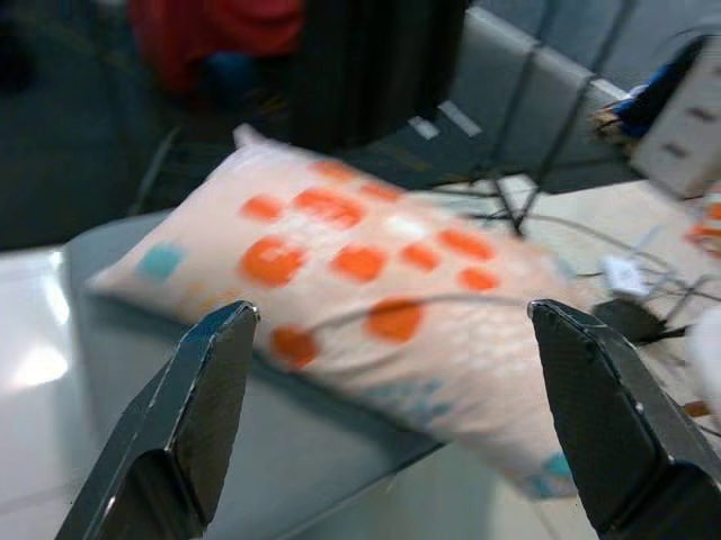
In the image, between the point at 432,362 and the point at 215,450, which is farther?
the point at 432,362

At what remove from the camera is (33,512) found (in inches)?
29.67

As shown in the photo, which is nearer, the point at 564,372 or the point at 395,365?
the point at 564,372

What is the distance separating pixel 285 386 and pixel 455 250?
26.2cm

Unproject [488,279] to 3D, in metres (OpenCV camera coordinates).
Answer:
(0.149, 0.015, 0.549)

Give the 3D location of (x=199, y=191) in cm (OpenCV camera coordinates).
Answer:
(-21.1, -9.8, 59.6)

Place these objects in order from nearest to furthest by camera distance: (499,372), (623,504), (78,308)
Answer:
1. (623,504)
2. (499,372)
3. (78,308)

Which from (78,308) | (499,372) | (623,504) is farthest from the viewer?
(78,308)

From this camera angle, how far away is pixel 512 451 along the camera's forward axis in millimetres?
443

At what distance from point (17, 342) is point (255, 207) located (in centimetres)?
73.6

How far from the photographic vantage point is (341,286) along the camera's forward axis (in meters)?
0.498

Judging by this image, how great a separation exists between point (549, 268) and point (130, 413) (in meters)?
0.624

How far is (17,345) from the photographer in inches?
37.16

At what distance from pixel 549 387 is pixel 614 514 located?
30 mm

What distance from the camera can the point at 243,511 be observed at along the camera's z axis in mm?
457

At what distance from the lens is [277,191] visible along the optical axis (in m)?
0.589

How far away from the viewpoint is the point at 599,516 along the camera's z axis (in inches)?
3.20

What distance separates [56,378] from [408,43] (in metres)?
0.932

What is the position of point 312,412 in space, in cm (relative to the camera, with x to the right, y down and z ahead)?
(-5.7, 16.5, 52.2)

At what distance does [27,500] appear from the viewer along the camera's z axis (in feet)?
2.505

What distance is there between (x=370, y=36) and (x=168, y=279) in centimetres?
54.2

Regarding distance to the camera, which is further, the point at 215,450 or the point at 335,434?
the point at 335,434

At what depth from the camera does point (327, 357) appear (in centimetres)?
47.7
